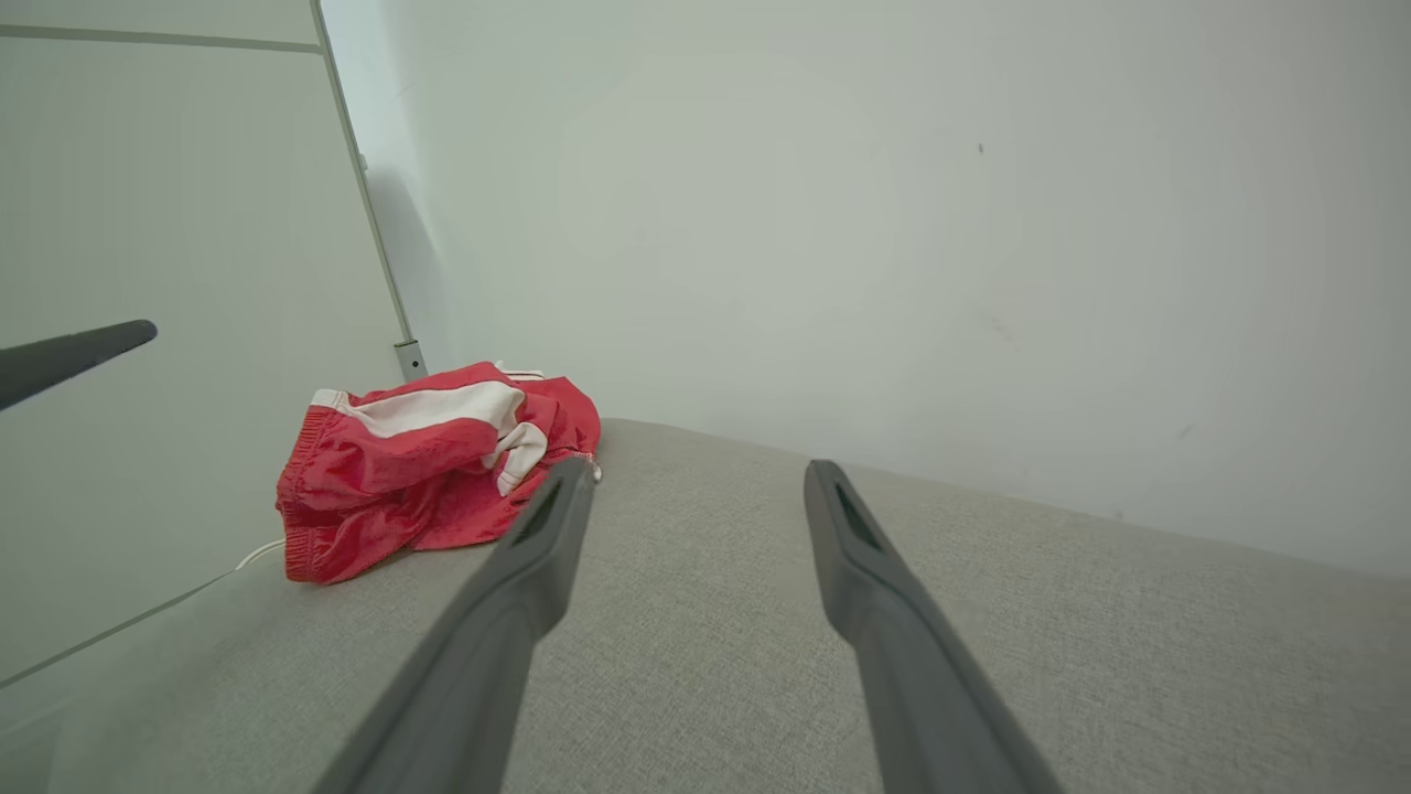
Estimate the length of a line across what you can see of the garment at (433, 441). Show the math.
Real size ≈ 12.3 cm
Edges: (422, 378), (452, 547)
Size in the image = sqrt((452 - 422)^2 + (547 - 378)^2) = 172 px
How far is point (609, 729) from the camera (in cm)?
22.5
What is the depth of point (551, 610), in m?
0.084
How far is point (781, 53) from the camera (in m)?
0.542
